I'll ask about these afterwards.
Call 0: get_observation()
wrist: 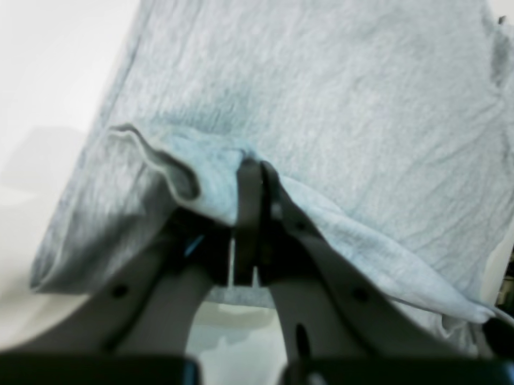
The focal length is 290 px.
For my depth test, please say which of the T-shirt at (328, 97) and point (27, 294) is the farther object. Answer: The T-shirt at (328, 97)
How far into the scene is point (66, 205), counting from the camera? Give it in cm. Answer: About 12.0 cm
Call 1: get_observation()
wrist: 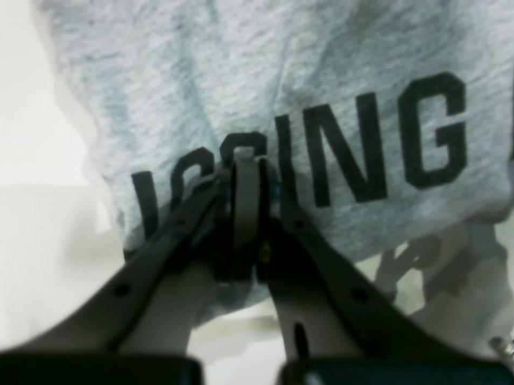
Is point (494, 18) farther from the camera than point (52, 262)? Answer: Yes
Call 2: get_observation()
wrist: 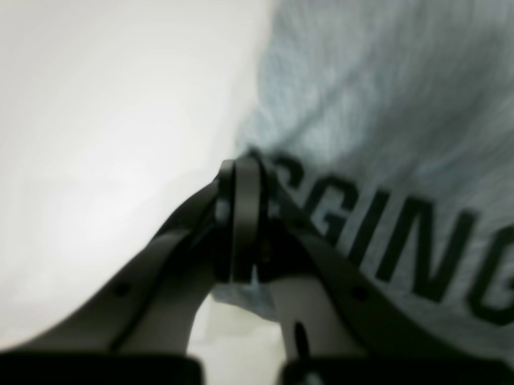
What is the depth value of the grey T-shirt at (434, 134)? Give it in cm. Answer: About 15.2 cm
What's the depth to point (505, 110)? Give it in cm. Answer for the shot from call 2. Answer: About 15.0 cm
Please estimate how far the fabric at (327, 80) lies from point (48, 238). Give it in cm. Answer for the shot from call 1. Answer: About 12.7 cm
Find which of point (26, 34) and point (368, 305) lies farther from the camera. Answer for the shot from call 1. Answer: Point (26, 34)
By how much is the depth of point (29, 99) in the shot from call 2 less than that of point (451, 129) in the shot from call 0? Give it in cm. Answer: 19.3 cm
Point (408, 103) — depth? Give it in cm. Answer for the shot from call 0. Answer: About 27.2 cm
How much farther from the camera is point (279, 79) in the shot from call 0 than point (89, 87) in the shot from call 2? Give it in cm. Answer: 2.9 cm
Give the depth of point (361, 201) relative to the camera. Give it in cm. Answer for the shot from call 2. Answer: About 15.2 cm
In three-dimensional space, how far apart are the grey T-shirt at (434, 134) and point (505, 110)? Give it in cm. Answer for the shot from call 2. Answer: About 3.7 cm
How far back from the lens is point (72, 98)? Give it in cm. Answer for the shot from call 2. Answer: About 14.9 cm
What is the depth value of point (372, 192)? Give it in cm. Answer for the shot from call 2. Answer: About 15.3 cm
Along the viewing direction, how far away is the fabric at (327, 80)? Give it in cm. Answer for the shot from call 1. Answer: About 12.2 cm
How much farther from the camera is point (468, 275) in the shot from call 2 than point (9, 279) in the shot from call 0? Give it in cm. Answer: 3.9 cm
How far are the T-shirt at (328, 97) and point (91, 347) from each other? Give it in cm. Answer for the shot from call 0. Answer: About 19.8 cm
